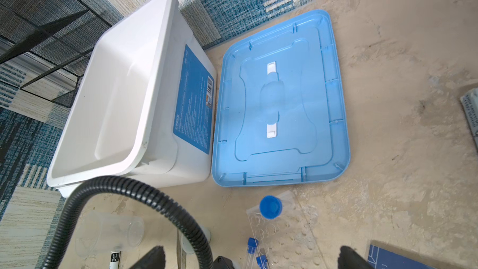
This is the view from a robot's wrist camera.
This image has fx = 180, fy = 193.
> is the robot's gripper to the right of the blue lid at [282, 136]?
No
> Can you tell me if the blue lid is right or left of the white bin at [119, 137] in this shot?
Right
